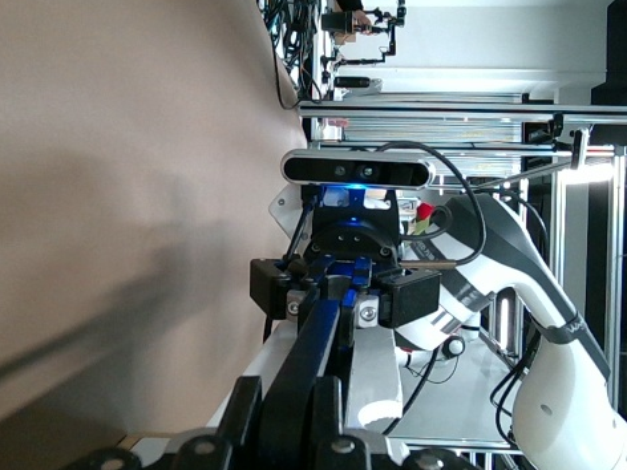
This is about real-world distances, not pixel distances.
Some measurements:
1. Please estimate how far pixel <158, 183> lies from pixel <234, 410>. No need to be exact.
36 cm
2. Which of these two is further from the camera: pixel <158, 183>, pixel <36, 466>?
pixel <158, 183>
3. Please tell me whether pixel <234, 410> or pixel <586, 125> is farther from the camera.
pixel <586, 125>
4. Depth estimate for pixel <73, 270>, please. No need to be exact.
33 cm
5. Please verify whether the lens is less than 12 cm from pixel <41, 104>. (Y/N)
N
